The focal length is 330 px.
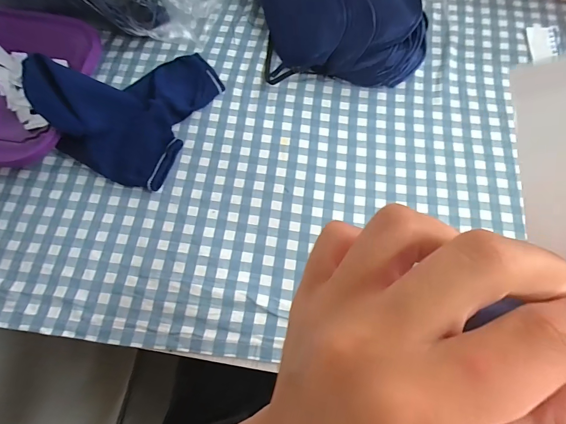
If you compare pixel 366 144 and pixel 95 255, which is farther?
pixel 366 144

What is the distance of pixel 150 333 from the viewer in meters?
0.29

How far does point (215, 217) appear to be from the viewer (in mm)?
326

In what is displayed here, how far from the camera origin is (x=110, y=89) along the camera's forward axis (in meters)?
0.33

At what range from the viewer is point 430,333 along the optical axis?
0.09 m

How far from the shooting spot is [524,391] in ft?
0.26

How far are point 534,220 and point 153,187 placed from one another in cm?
30.8

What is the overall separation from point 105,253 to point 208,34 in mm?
283

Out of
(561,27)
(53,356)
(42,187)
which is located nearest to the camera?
(42,187)

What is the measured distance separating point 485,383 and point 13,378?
0.66 meters

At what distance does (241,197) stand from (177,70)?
0.17m

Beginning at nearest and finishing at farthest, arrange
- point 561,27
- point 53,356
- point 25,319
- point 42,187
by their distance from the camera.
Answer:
point 25,319
point 42,187
point 561,27
point 53,356

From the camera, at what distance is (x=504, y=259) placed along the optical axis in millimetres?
90

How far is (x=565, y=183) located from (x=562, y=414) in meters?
0.07

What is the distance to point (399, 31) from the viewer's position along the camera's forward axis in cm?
33.6

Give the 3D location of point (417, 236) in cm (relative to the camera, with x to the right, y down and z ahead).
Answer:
(4.3, 0.8, 10.6)

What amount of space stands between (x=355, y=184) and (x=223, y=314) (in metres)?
0.18

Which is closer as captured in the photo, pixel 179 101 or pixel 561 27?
pixel 179 101

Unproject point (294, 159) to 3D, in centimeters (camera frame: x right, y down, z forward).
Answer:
(1.2, -5.6, 34.6)

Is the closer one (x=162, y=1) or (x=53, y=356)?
(x=162, y=1)

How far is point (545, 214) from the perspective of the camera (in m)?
0.11

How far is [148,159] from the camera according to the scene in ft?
1.08

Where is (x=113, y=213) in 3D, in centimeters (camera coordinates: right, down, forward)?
(-17.1, 0.1, 33.3)
